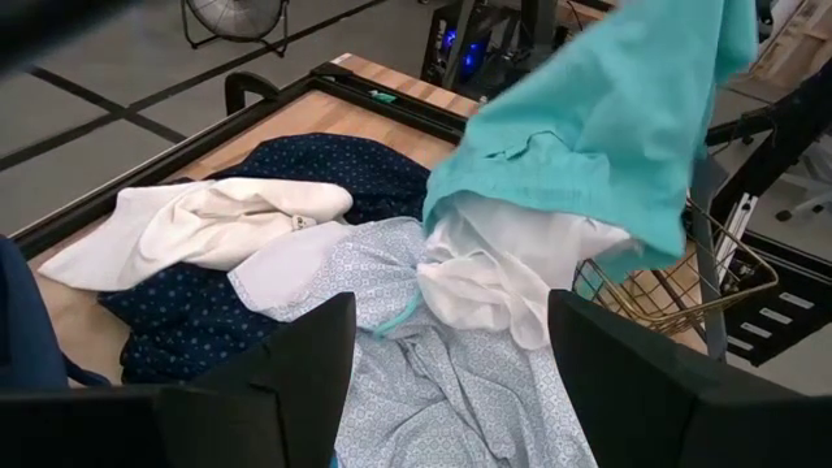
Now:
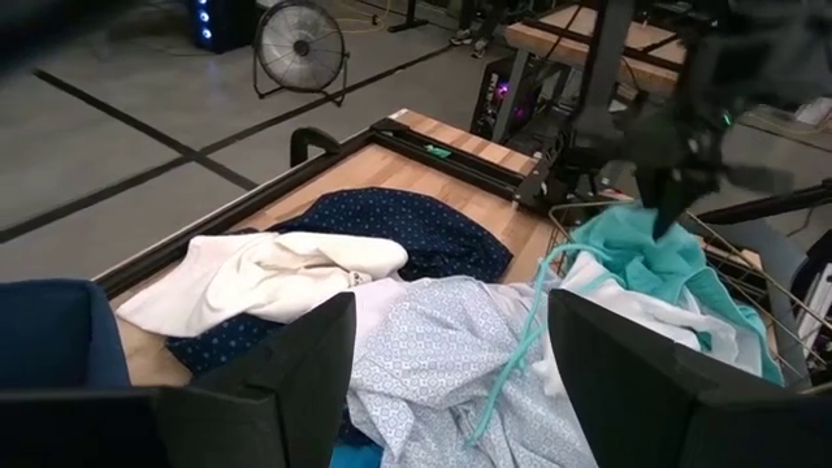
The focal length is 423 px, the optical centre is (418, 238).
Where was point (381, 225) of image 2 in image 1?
[325, 171]
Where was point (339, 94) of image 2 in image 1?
[281, 43]
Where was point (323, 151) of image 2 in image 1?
[261, 97]
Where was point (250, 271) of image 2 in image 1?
[185, 220]
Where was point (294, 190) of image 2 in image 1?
[231, 139]
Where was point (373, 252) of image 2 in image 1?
[317, 197]
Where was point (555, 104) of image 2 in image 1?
[504, 53]
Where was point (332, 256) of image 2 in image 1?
[273, 202]
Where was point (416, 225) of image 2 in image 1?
[361, 170]
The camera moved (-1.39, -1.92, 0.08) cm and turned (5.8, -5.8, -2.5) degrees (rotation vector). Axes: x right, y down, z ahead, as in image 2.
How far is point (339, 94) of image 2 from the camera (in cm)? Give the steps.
Same point in image 1: (281, 43)
Lens distortion: small
Without the rotation = (281, 43) rotated by (-5.8, 5.8, 2.5) degrees = (338, 93)
Shift in x = 338 - 339 = -1 px, too small to triangulate
Depth by eye: about 313.1 cm
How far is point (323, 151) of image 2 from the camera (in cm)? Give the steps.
Same point in image 1: (261, 97)
Lens distortion: small
Without the rotation = (261, 97) rotated by (-5.8, 5.8, 2.5) degrees = (317, 141)
Shift in y = 141 - 151 = -10 px
Pixels from centre = 141 - 238 = -97 px
Depth = (focal length * move down - pixels from centre * move ahead) / shift = (423 * (-1.92) - (-97) * 0.08) / (-10) = (-812.16 - (-7.76)) / (-10) = -804.4 / (-10) = 80.4 cm
